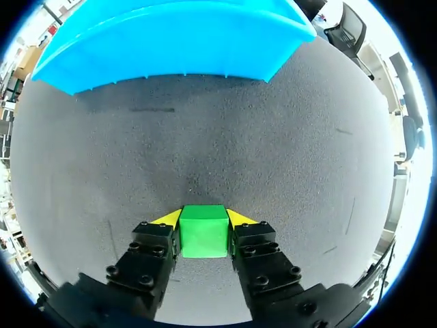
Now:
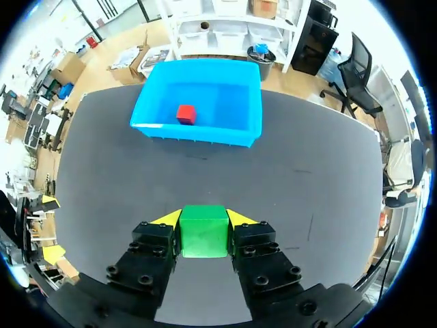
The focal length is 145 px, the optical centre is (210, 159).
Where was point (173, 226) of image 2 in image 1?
on the gripper
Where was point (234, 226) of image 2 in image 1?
on the gripper
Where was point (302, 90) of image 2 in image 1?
hidden
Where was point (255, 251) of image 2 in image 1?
on the gripper
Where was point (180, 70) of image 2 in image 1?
out of view
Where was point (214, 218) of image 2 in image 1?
moved
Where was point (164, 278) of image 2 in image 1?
on the gripper
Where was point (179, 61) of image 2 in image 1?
out of view
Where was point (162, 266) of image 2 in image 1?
on the gripper
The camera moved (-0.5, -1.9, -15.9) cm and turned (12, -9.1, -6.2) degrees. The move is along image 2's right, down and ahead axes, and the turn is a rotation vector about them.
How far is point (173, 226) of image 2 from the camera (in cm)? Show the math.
Same point in image 1: it moves with the camera, so can't triangulate
Depth ≈ 8.5 cm
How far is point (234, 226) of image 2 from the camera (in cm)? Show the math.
Same point in image 1: it moves with the camera, so can't triangulate
Depth ≈ 8.7 cm
